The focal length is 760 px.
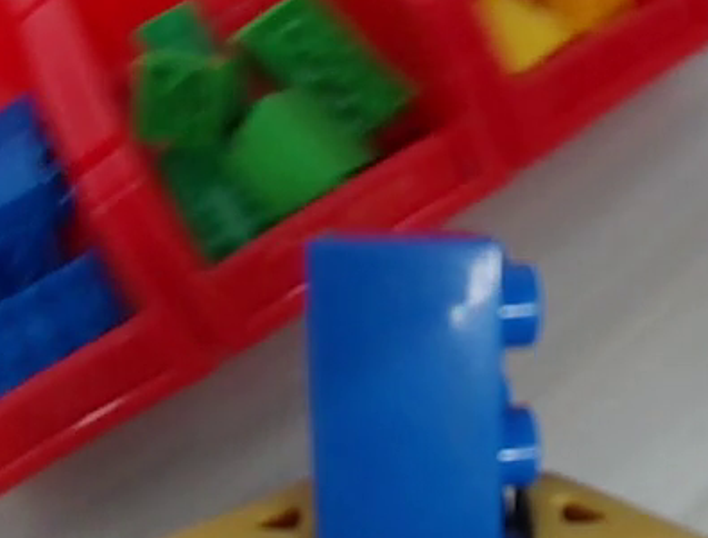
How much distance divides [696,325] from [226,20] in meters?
0.25

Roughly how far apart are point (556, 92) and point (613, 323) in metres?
0.09

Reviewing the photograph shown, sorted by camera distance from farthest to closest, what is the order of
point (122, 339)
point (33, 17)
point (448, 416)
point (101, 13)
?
1. point (101, 13)
2. point (33, 17)
3. point (122, 339)
4. point (448, 416)

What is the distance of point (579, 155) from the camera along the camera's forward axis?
291mm

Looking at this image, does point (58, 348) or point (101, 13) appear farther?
point (101, 13)

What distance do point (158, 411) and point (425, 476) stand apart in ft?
0.70

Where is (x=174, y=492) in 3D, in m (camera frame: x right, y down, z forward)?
(-0.065, 0.082, 0.254)

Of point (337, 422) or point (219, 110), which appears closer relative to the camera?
point (337, 422)

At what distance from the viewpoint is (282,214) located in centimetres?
26.3

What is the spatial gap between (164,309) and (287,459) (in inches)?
2.71

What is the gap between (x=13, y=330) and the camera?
242 mm

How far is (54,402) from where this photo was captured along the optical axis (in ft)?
0.76

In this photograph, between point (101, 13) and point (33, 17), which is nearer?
point (33, 17)

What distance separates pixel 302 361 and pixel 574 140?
140 millimetres

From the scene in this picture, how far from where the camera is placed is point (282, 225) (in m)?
0.24

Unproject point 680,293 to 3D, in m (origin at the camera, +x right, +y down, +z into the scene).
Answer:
(0.120, 0.012, 0.259)

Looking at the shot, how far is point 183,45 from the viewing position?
31.0 cm

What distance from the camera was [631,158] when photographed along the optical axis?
11.25 inches

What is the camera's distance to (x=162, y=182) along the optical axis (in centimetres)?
28.5

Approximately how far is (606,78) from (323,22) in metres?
0.11

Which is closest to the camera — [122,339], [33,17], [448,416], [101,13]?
[448,416]

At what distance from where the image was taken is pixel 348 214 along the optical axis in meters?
0.24

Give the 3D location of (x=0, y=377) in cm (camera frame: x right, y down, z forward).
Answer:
(-12.3, 4.2, 23.7)
